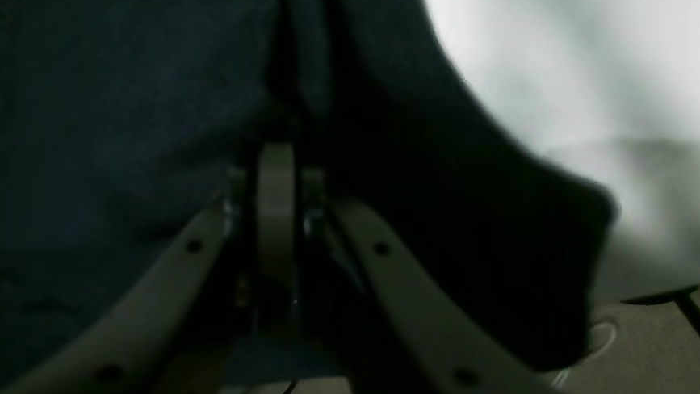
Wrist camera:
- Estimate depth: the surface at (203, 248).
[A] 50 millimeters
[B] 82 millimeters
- B
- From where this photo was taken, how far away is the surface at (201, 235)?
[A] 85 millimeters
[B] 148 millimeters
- A
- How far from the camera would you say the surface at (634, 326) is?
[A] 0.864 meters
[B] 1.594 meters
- A
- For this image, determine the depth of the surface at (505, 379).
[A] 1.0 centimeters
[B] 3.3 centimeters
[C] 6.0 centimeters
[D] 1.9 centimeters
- C
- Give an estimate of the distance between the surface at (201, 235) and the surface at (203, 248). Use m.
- 0.004 meters
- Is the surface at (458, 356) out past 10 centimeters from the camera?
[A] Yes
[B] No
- B
